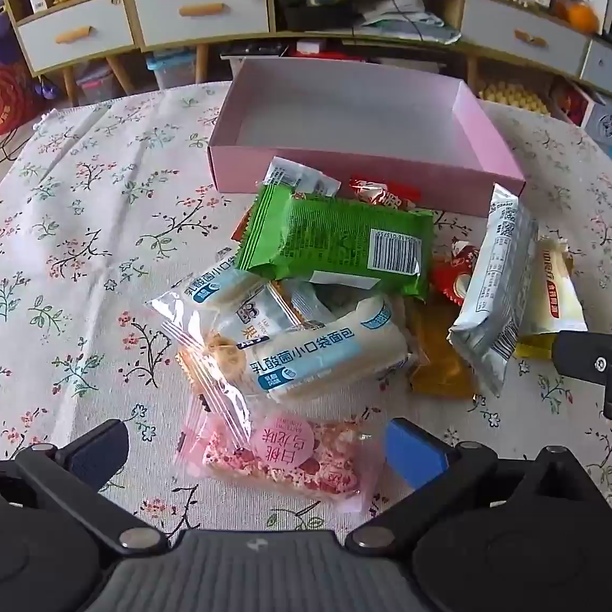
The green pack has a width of 45 mm.
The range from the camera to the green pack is 197 mm.
